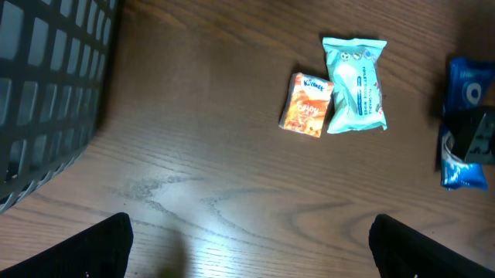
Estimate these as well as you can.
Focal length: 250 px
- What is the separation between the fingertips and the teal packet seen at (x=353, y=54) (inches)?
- About 11.3 inches.
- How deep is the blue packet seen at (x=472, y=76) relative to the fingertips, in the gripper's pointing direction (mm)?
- 288 millimetres along the approach axis.
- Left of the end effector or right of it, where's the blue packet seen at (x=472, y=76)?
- Going by the photo, right.
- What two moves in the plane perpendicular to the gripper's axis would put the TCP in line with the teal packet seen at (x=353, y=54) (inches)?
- Move 5.1 inches to the right and 1.2 inches up.
